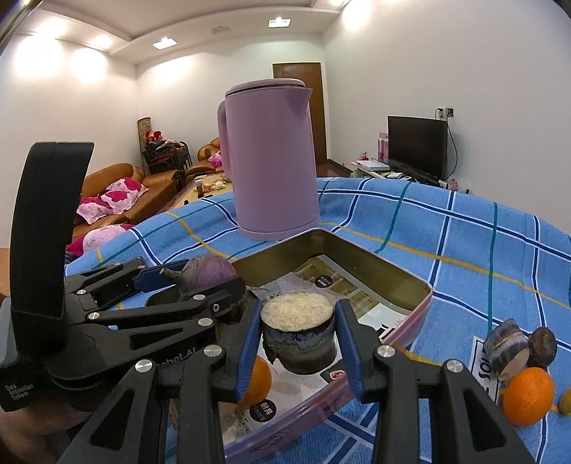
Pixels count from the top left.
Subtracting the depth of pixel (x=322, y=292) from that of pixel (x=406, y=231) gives 0.07m.
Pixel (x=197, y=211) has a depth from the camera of 0.41m.
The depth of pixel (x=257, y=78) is 3.58m.
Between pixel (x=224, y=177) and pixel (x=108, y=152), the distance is 2.40m.
